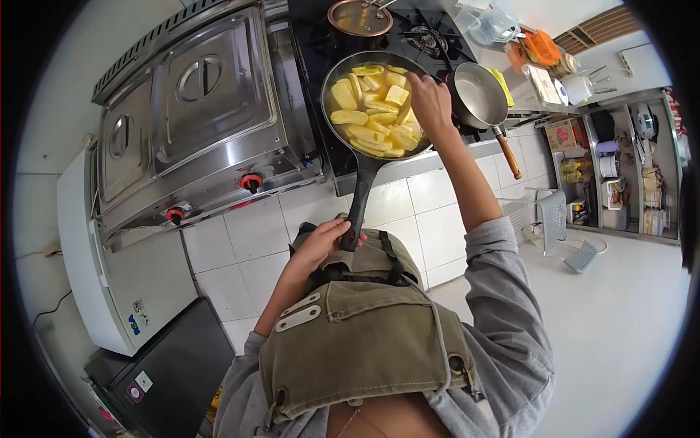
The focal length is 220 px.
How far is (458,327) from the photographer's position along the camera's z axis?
0.218 m

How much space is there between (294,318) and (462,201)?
1.040 feet

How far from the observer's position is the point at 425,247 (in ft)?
4.696

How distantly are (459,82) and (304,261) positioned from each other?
0.652m

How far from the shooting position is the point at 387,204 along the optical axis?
1.403 m

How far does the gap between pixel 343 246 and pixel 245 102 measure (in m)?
0.316

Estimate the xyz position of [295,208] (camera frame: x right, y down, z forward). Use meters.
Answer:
(-0.370, -0.052, 1.351)

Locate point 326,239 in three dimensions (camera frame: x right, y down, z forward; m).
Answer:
(-0.049, 0.038, 0.384)

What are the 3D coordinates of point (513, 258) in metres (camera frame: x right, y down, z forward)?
(0.243, 0.064, 0.276)

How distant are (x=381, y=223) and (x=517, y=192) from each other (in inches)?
48.00

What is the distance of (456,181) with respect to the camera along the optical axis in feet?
1.136

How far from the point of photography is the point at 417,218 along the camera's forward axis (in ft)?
4.646

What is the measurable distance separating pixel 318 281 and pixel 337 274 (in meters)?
0.040

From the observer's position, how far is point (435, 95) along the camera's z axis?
32.4 cm

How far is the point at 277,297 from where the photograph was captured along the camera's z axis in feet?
1.193

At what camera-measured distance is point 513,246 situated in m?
0.285

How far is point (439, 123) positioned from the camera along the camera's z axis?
0.338 meters
